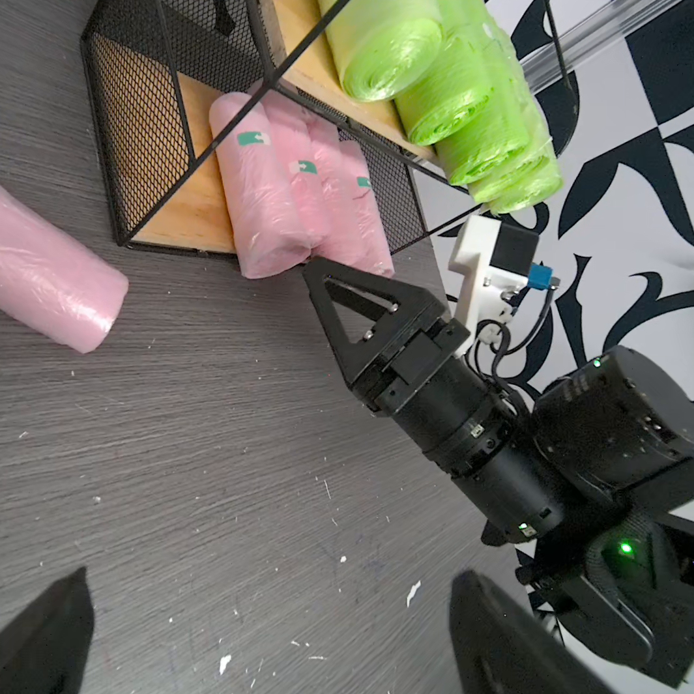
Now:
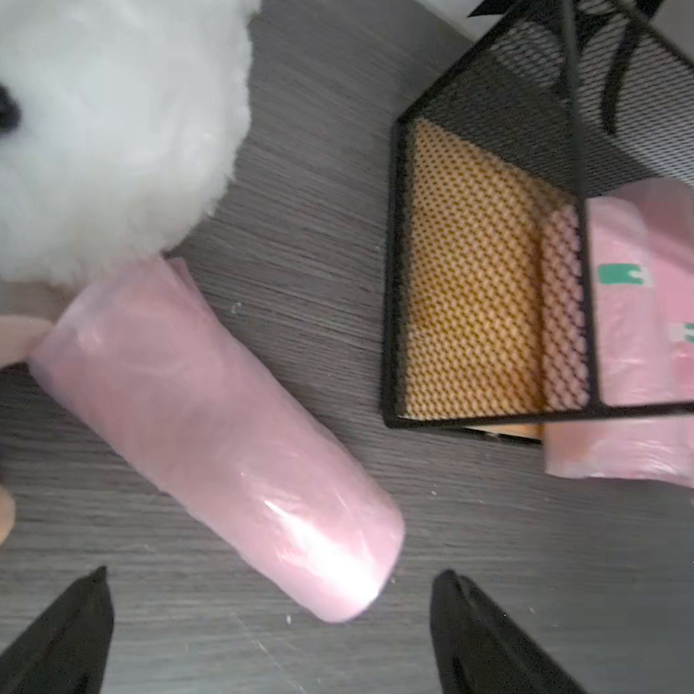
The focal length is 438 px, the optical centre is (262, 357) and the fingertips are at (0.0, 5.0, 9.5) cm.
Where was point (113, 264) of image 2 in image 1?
out of view
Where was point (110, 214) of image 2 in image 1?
out of view
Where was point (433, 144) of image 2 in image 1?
[111, 53]
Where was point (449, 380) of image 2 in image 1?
[160, 213]
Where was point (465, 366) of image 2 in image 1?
[170, 204]
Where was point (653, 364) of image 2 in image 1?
[278, 187]
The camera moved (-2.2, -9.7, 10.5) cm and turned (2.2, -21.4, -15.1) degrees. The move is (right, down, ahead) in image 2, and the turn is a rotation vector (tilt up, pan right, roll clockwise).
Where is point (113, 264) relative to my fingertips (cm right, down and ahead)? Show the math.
Same point in image 1: out of view, so can't triangulate
Depth ≈ 11.4 cm
Right of the camera = (x − centre x) × depth ÷ focal length = (113 − 262) × 11.4 ÷ 438 = -3.9 cm
Down from the camera = (y − centre y) × depth ÷ focal length = (264 − 357) × 11.4 ÷ 438 = -2.4 cm
From the fingertips = (right, down, depth) − fingertips = (-3.9, -2.4, 11.4) − (0.0, 5.0, 9.5) = (-3.9, -7.4, 1.9) cm
Between the fingers? no
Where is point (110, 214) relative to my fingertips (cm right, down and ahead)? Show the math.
Same point in image 1: out of view, so can't triangulate
Depth ≈ 10.6 cm
Right of the camera ≈ -3.7 cm
Down from the camera ≈ -3.3 cm
From the fingertips = (right, down, depth) − fingertips = (-3.7, -3.3, 10.6) − (0.0, 5.0, 9.5) = (-3.7, -8.3, 1.1) cm
Between the fingers? no
